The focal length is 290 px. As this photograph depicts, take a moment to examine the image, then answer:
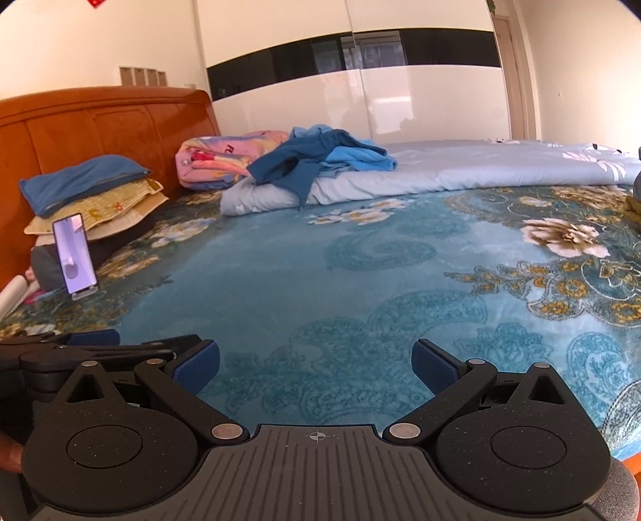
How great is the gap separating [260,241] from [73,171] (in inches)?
23.72

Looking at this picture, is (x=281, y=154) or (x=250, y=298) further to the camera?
(x=281, y=154)

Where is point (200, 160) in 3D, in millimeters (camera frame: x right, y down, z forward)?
(-518, -503, 1195)

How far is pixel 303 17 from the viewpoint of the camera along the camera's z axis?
145.6 centimetres

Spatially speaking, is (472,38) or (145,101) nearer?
(145,101)

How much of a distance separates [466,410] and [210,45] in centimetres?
242.1

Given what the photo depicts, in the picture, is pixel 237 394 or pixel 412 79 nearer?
pixel 237 394

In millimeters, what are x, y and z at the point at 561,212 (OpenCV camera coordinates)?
(441, -110, 398)

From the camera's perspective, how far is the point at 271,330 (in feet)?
0.913

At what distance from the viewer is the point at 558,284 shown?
236 millimetres

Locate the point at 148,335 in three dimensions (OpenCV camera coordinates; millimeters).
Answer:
(-194, 71, 301)

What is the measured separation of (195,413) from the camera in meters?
0.061

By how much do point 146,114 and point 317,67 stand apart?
1171mm

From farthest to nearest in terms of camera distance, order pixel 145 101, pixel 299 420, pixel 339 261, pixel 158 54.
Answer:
pixel 158 54 > pixel 145 101 > pixel 339 261 > pixel 299 420

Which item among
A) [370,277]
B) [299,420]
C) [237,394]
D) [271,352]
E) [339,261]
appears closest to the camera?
[299,420]

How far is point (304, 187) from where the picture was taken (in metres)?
0.625

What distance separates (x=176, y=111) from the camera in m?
1.235

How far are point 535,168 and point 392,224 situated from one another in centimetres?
45.3

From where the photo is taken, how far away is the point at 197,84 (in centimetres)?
166.3

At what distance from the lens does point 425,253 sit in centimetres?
36.2

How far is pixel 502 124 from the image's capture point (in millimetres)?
1591

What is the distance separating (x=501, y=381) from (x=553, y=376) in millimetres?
18

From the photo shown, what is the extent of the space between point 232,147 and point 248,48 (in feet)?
3.624
